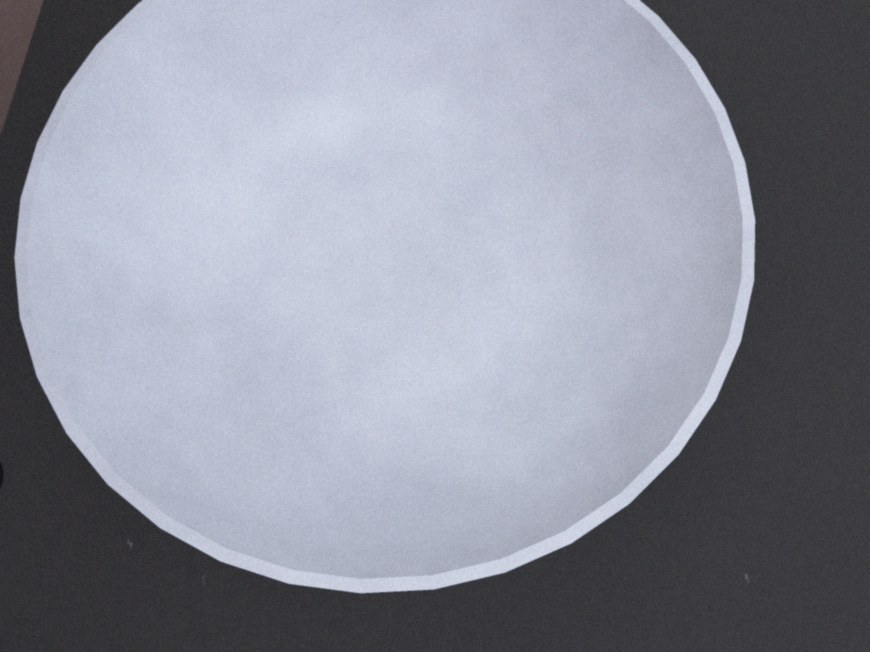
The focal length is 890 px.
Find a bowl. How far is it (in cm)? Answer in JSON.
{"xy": [384, 275], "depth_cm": 26.5}
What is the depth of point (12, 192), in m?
0.279
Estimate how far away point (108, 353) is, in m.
0.233
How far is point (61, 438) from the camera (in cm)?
25.5
